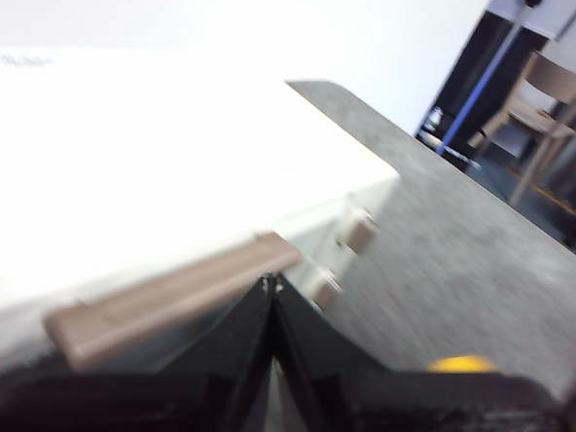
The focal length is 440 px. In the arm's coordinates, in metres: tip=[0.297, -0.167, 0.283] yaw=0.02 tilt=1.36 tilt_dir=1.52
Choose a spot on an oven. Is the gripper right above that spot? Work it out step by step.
Oven: pixel (127, 169)
Spot straight below the gripper: below the image
Offset right in the image ≈ -0.070 m
Offset up in the image ≈ 0.138 m
Image right, in the arm's axes = (cos(yaw), sin(yaw)) = (cos(0.02), sin(0.02)) = (1.000, 0.020)
Image up, in the arm's axes = (-sin(yaw), cos(yaw)) = (-0.020, 1.000)
Move = offset right × image right + offset up × image up = -0.070 × (1.000, 0.020) + 0.138 × (-0.020, 1.000) = (-0.073, 0.137) m
Target = tip + move = (0.297, -0.167) + (-0.073, 0.137) = (0.224, -0.030) m
Length of the move = √((-0.073)² + 0.137²) = 0.155 m
Lined up (within 0.02 m)? 0.155 ≥ 0.02, so no
